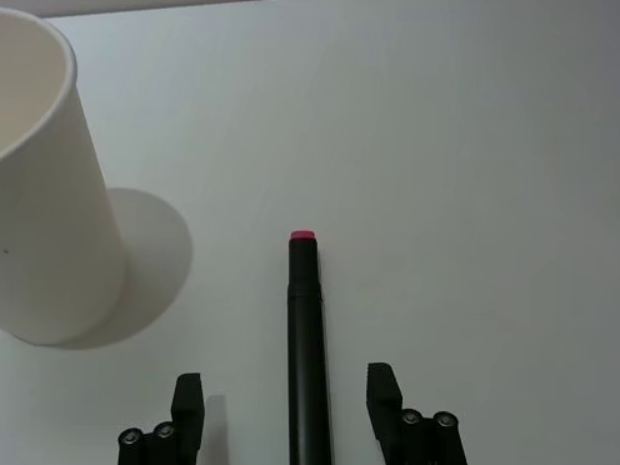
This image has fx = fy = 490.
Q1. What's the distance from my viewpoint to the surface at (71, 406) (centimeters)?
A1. 20.9cm.

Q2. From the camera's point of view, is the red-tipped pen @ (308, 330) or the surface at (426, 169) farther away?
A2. The surface at (426, 169).

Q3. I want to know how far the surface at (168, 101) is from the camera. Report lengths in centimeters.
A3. 32.1cm.

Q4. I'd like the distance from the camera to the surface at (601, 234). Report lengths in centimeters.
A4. 27.3cm.

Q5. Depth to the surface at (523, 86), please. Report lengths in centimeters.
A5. 33.9cm.

